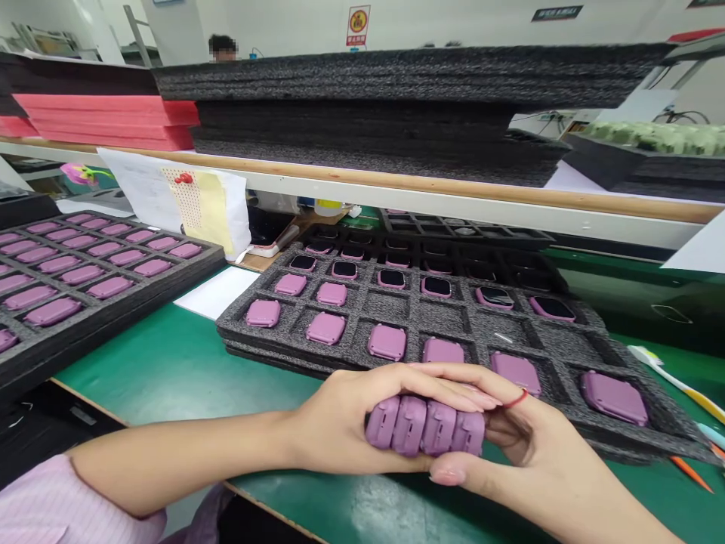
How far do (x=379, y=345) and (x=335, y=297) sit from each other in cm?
9.5

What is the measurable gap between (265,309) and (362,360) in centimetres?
13.5

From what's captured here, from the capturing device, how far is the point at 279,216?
1.624 feet

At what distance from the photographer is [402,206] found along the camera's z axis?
1.021ft

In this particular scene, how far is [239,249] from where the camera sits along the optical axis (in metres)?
0.402

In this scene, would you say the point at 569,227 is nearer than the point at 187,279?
Yes

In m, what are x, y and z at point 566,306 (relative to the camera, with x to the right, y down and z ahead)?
(0.260, 0.062, 0.387)

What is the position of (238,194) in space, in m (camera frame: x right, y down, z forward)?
(-0.180, -0.150, 0.324)

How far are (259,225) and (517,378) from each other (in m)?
0.464

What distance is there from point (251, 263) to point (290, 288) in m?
0.187

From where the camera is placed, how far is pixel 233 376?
26.6 centimetres

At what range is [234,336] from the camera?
10.14 inches

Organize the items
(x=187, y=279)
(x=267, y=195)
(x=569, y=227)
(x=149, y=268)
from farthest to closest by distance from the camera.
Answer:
(x=267, y=195), (x=187, y=279), (x=149, y=268), (x=569, y=227)

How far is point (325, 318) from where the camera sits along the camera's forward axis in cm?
28.3

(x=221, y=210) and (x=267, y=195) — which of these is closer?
(x=221, y=210)

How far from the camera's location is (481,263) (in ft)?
1.500

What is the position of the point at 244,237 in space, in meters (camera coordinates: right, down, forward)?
(-0.206, -0.079, 0.388)

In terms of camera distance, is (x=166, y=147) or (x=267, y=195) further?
(x=267, y=195)

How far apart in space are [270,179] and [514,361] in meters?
0.394

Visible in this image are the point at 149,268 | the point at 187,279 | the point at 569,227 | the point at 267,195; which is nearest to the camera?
the point at 569,227

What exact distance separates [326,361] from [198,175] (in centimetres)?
39.2

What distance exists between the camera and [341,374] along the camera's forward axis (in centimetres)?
17.9

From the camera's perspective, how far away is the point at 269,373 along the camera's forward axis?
27.9cm
